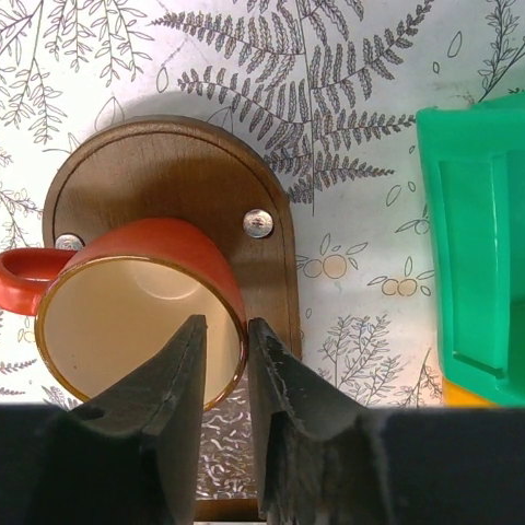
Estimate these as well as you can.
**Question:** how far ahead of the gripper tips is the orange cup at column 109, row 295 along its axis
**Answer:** 16 mm

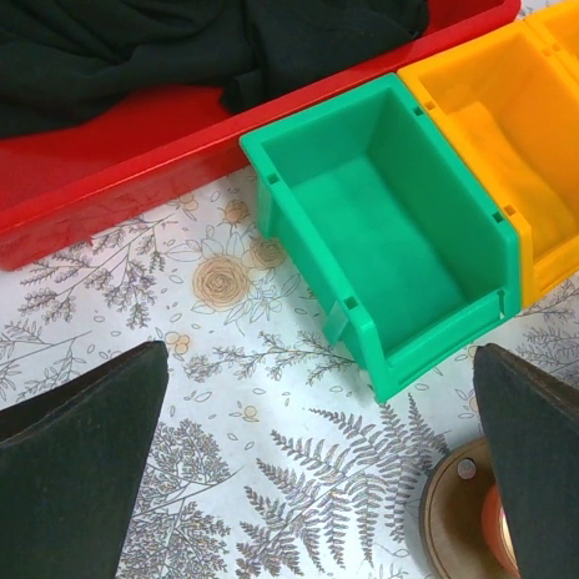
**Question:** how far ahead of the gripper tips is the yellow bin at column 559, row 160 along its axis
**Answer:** 263 mm

